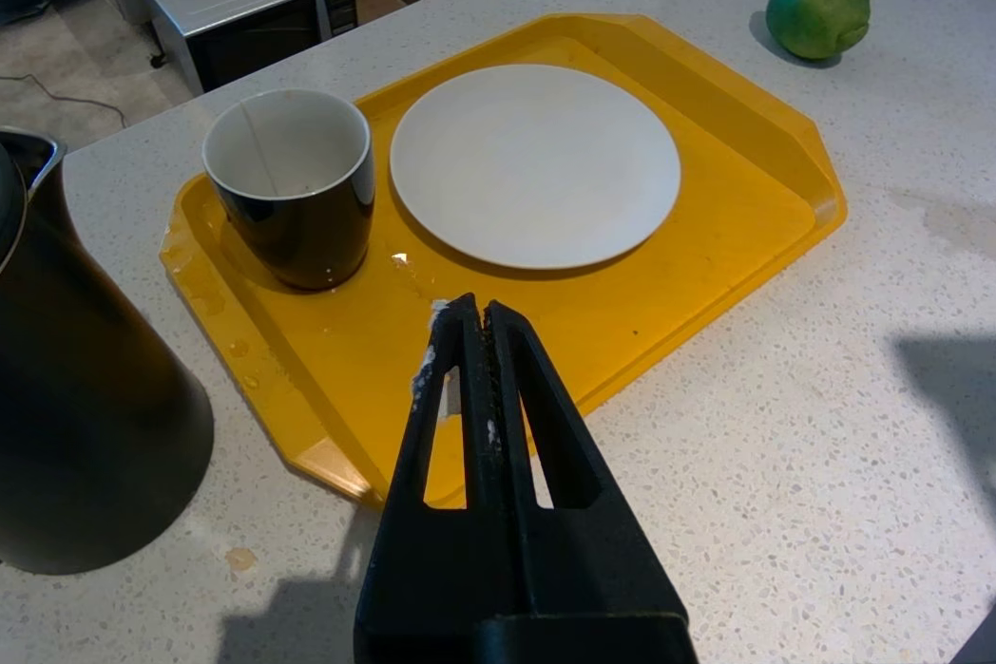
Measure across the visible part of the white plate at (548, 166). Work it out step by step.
Real size ≈ 20.6 cm
Endpoints: (390, 166), (680, 166)
Apparent size = 680 - 390 = 290 px
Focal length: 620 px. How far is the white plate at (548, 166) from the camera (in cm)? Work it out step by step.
Distance = focal length · real size / apparent size = 620 · 20.6 / 290 = 44.0 cm
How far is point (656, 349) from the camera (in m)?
0.364
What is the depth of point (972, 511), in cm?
32.6
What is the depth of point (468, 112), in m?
0.473
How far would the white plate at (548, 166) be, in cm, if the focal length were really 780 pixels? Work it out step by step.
Distance = focal length · real size / apparent size = 780 · 20.6 / 290 = 55.4 cm
